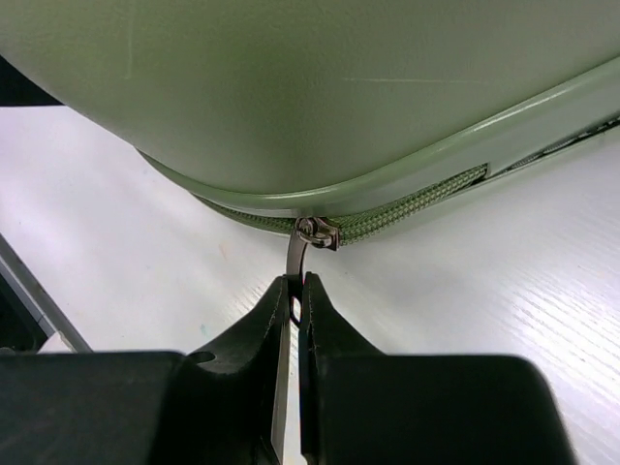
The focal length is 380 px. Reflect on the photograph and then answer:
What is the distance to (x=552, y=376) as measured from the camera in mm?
191

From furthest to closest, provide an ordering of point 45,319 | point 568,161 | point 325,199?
point 45,319
point 568,161
point 325,199

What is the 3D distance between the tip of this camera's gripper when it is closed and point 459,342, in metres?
0.112

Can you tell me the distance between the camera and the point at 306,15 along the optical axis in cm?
7.3

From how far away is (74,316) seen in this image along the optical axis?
12.04 inches

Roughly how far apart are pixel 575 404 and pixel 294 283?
158mm

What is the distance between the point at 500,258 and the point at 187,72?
0.615 feet

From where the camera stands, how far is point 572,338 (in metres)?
0.191

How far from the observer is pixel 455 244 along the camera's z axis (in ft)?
0.715

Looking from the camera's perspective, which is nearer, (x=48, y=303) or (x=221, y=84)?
(x=221, y=84)

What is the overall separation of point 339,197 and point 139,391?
0.093m

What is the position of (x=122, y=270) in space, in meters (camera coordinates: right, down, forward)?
(-0.148, 0.028, 0.298)

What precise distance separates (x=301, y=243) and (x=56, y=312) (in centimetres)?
27.5

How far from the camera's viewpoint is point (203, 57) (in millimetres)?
80

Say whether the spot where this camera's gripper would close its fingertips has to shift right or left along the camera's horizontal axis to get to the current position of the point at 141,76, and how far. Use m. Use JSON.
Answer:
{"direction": "left", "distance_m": 0.032}

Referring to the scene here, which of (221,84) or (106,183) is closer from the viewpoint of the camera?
(221,84)

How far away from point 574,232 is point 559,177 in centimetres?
3.1

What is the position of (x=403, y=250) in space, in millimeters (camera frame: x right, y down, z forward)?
(54, 9, 227)

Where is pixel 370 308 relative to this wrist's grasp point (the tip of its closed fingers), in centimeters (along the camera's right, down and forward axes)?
(4.0, 2.4, 7.9)

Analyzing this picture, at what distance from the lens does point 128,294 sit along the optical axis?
0.292 metres

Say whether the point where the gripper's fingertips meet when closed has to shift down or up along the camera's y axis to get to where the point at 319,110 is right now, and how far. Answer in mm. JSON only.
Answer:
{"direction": "up", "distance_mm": 49}

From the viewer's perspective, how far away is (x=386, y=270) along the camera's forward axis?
0.751 ft

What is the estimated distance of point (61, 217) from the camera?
0.330 metres

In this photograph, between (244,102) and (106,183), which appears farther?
(106,183)

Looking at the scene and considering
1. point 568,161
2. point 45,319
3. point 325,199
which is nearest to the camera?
point 325,199

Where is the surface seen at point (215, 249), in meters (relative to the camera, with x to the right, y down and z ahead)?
(-0.068, 0.010, 0.272)
